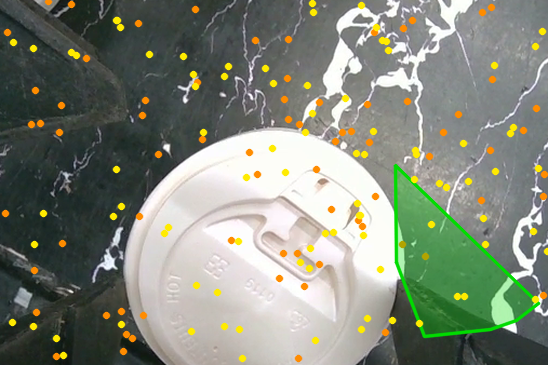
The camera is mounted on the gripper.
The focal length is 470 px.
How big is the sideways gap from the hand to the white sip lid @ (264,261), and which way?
right 0.3 cm
